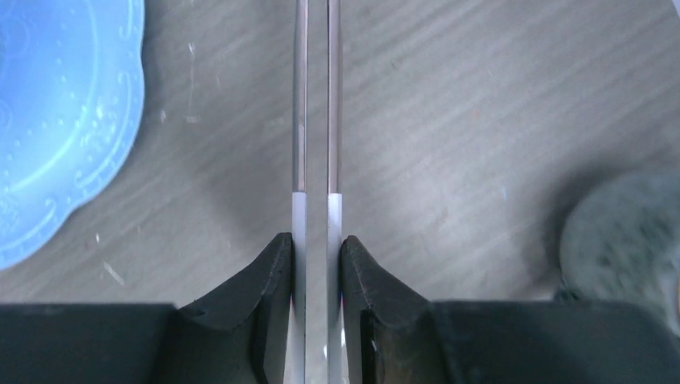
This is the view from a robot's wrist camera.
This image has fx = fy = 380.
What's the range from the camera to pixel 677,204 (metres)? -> From the viewpoint of this photo, pixel 677,204 is 0.176 m away.
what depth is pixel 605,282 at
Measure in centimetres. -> Seen from the camera, pixel 605,282 lies at a depth of 19.4 cm.
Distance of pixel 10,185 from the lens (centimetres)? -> Along the camera's viewing axis, pixel 10,185 is 21.2 cm out.
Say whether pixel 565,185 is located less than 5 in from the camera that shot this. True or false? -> false
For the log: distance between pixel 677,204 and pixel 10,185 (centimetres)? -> In the real scene, pixel 677,204 and pixel 10,185 are separated by 34.8 cm, point to point.
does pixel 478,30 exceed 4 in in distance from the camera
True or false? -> true
